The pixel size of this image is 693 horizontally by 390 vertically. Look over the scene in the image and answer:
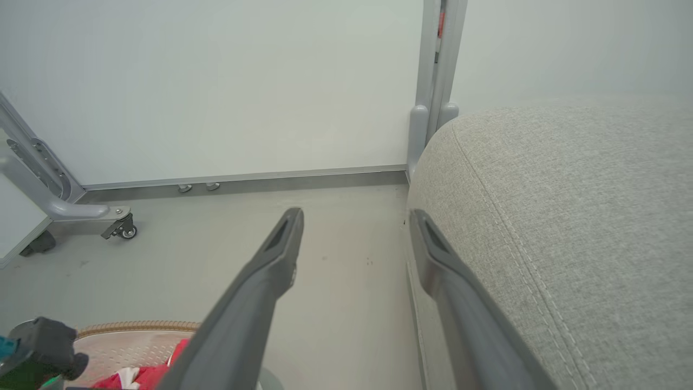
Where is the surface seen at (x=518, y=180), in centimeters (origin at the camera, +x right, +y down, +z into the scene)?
(14.1, -1.2, 21.5)

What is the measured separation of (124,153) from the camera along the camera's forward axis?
0.648 metres

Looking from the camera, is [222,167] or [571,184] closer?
[571,184]

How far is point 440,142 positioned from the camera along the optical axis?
0.327m

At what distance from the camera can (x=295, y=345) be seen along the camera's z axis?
1.432ft

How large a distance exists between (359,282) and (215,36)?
1.792 feet

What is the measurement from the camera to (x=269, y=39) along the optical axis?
49.6 centimetres

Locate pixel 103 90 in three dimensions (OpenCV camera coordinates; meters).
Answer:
(-0.524, -0.224, 0.545)

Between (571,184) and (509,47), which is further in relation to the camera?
(509,47)

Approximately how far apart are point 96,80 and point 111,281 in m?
0.431

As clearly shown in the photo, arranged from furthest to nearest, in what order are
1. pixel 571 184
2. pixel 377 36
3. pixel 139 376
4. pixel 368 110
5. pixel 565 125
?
pixel 368 110 → pixel 377 36 → pixel 139 376 → pixel 565 125 → pixel 571 184

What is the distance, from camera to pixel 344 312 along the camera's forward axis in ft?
1.555

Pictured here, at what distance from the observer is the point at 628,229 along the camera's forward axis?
6.14 inches

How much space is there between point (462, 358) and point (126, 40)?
0.705 meters

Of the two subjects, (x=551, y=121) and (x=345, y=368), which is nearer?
(x=551, y=121)

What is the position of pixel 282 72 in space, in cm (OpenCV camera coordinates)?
(-12.9, -24.8, 53.5)

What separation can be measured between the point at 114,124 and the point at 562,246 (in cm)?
83.0

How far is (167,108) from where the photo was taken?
57.7 centimetres

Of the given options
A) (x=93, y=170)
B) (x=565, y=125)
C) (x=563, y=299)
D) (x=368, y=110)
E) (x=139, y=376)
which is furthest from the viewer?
(x=93, y=170)

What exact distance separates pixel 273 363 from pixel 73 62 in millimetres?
702

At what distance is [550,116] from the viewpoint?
0.267 metres

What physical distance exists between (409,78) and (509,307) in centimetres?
49.3

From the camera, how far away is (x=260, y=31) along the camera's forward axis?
1.597 feet
